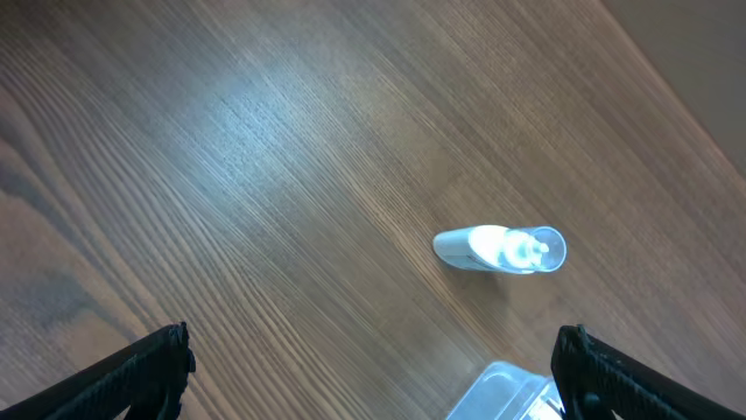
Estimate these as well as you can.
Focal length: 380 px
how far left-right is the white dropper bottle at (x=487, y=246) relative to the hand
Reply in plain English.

The arm's lateral step to align the jaws with the white dropper bottle at (x=487, y=246) is 8.5 cm right.

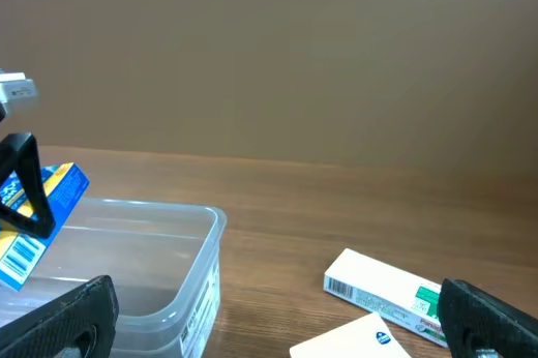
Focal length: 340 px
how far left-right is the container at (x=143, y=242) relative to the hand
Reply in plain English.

The arm's lateral step to align the jaws with the container at (x=143, y=242) is 13.6 cm left.

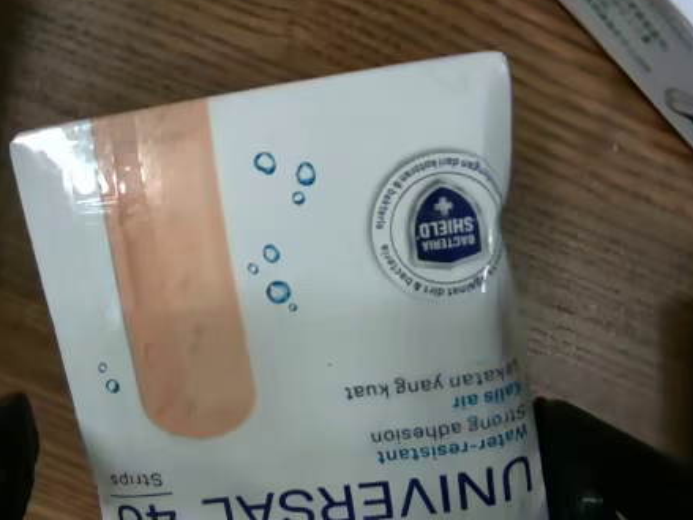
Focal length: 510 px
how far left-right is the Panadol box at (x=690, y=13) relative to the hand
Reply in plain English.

The arm's lateral step to align the jaws with the Panadol box at (x=690, y=13) is 6.8 cm right.

